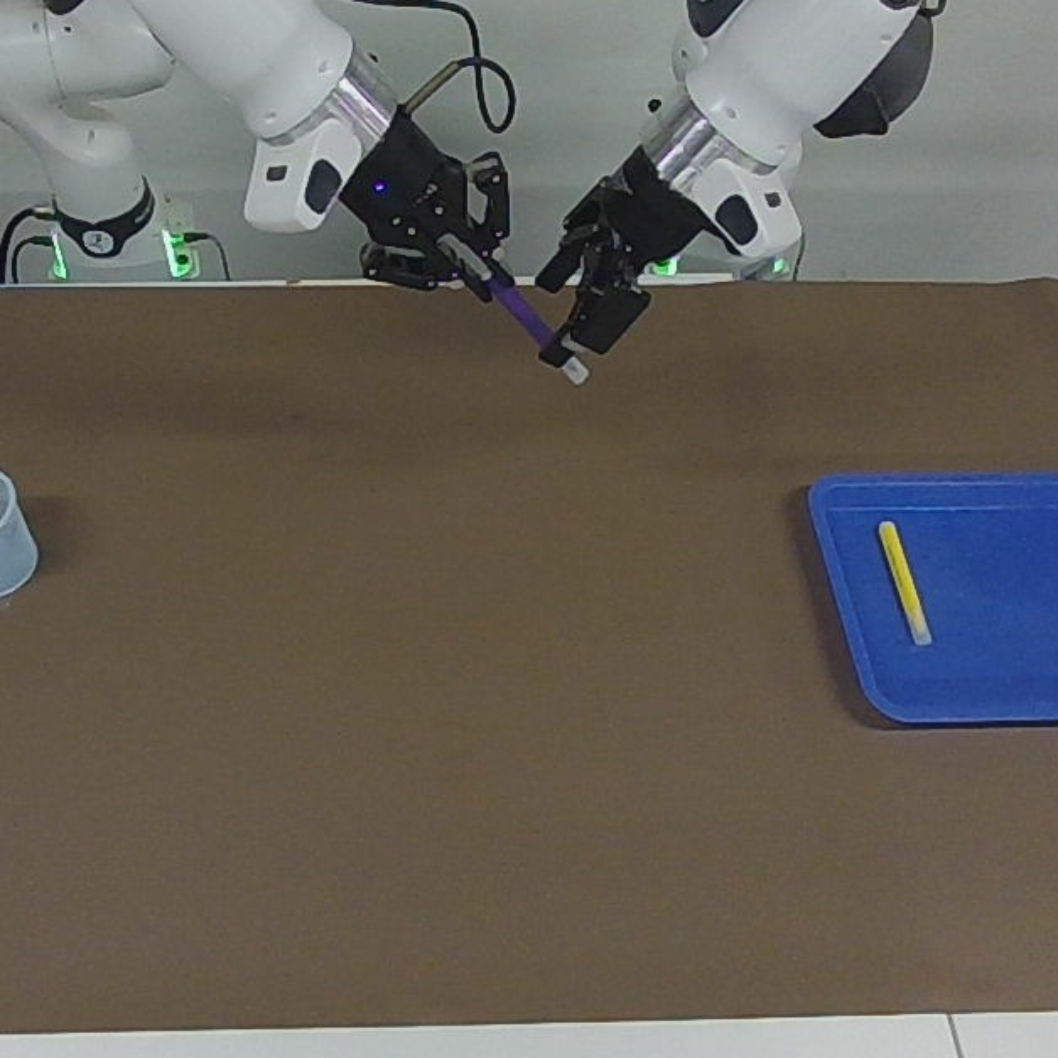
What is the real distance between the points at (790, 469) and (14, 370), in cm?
85.2
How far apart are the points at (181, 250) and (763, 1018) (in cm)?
112.0
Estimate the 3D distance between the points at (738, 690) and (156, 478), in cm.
61.3
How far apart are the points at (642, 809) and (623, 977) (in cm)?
13.7
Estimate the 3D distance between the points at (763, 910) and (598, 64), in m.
1.361
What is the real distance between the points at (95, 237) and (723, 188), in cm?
86.3
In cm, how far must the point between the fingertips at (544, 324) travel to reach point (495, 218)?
11.5
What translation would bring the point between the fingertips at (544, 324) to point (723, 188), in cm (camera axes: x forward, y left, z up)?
-16.0, -10.0, 6.5
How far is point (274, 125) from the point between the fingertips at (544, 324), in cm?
28.8
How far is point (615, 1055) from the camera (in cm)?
77.3
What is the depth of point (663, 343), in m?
1.199
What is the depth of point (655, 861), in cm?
86.0
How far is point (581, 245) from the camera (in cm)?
81.8
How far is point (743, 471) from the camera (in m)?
1.092
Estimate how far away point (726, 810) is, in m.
0.886
